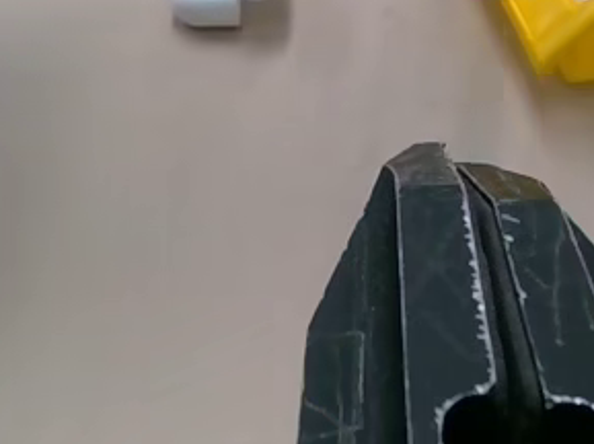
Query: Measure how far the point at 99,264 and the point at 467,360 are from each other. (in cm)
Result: 22.5 centimetres
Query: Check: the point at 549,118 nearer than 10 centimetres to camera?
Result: nope
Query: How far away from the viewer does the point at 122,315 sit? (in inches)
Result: 10.4 inches
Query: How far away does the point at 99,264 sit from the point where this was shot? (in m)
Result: 0.273 metres
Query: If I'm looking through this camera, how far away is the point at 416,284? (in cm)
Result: 6.6 centimetres
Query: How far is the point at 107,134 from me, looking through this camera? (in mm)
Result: 302 millimetres
